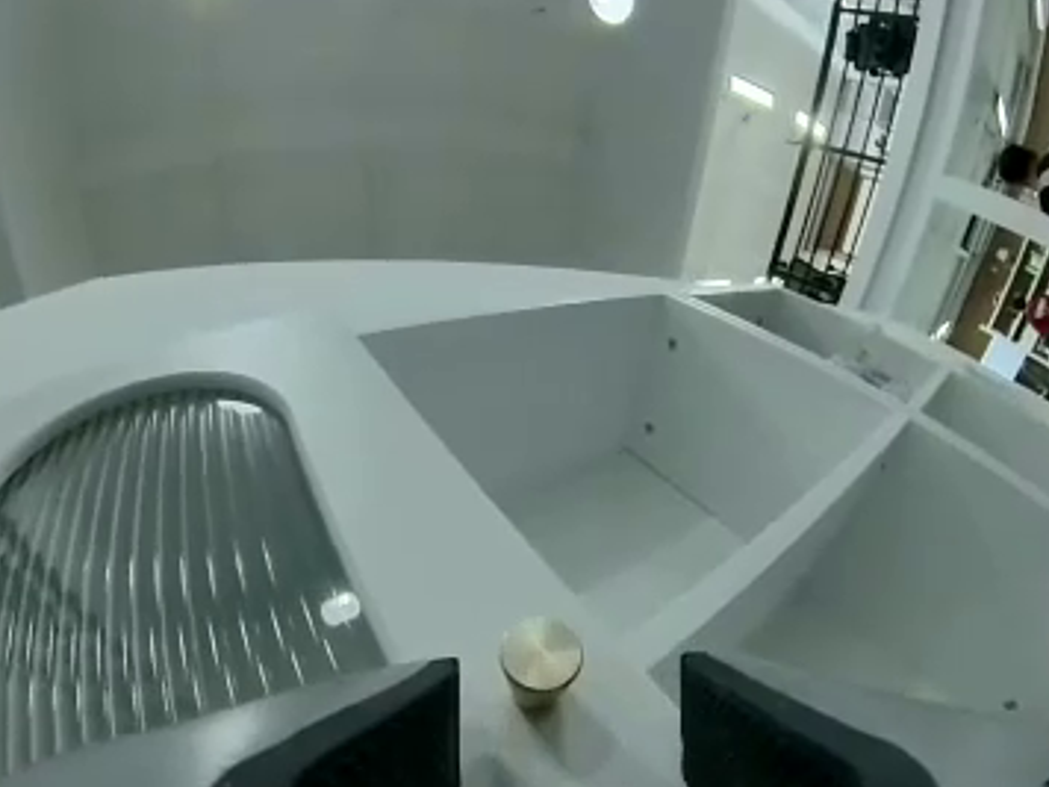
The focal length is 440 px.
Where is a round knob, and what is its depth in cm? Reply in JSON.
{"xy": [537, 664], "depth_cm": 10.7}
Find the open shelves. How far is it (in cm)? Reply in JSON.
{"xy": [623, 449], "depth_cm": 69.6}
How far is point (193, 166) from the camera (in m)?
2.79
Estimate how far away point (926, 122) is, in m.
2.69
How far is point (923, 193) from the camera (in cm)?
295.2
